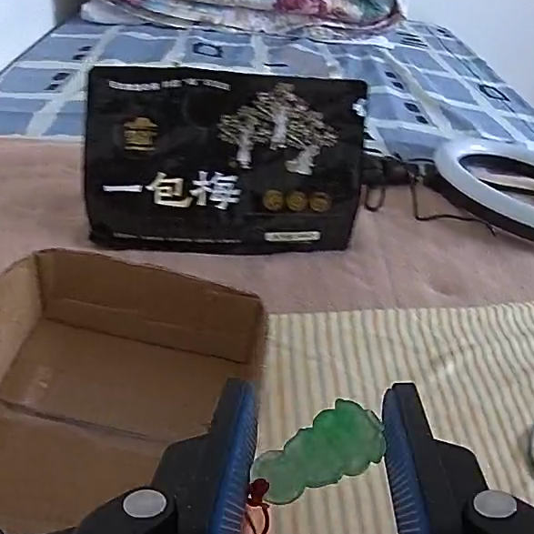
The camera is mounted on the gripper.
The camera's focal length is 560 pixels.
1. With fingers that open to 200 mm, is the black snack bag near (199,159) too wide for the gripper to close around it?
No.
2. In which direction, left or right, would the cardboard box near (57,389) need to slide to be horizontally centred in this wrist-camera image?
Right.
3. In terms of the image's left and right, which way does the black snack bag near (199,159) go to reach the cardboard box near (57,389)?
Left.
4. If someone slid the black snack bag near (199,159) over to the cardboard box near (57,389), would it travel up or down in the frame?
Down.
